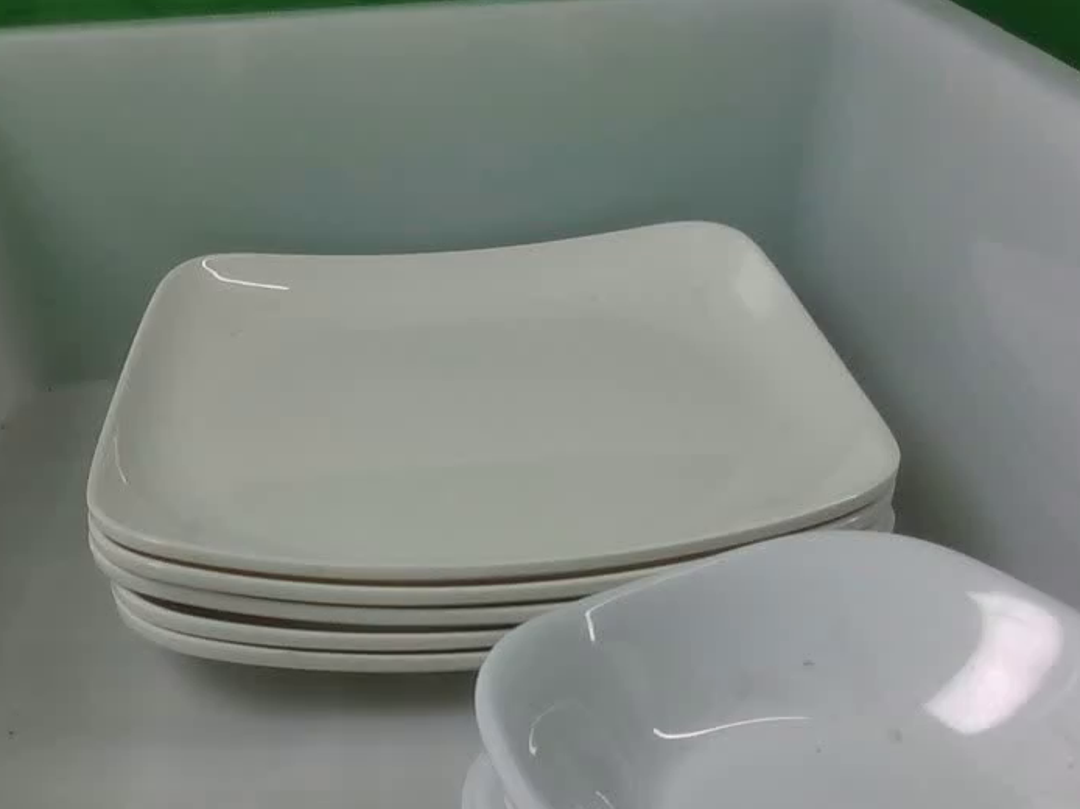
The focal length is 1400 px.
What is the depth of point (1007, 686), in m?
0.265
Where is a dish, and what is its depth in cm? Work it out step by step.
Pixel: (489, 395)
Opposite edges: (101, 435), (854, 383)
Apparent size = √((854 - 101)² + (435 - 383)²) = 755 px
Physical size ≈ 22.9 cm
Depth = focal length × physical size / apparent size = 1400 × 22.9 / 755 = 42.5 cm
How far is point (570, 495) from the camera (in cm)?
40.4
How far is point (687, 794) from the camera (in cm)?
26.3
